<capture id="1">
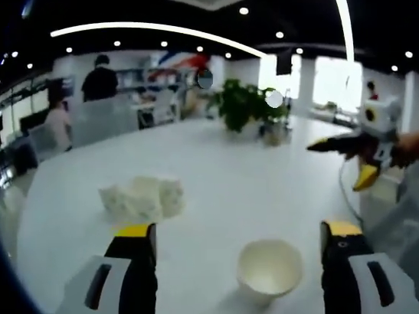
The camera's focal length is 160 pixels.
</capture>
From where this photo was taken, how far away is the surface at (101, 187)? 27.5 centimetres.
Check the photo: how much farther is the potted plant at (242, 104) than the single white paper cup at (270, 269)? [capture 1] 52.4 centimetres.
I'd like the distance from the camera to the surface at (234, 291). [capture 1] 17.5 centimetres.
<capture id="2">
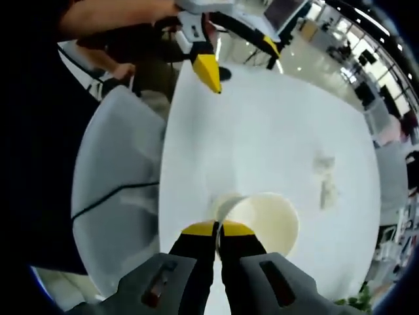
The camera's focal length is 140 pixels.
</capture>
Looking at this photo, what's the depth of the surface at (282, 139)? 35.9 centimetres.
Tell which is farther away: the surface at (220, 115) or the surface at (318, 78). The surface at (318, 78).
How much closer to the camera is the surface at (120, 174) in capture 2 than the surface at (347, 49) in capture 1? 195.2 centimetres.
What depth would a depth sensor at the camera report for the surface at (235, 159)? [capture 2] 32.7 centimetres.
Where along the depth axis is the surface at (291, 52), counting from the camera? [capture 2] 187.6 centimetres.
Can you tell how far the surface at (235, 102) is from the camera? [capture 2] 37.6 centimetres.
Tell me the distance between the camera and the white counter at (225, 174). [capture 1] 49.9 centimetres.
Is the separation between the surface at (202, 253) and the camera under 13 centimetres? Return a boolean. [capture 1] False
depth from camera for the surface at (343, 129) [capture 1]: 121.6 centimetres.
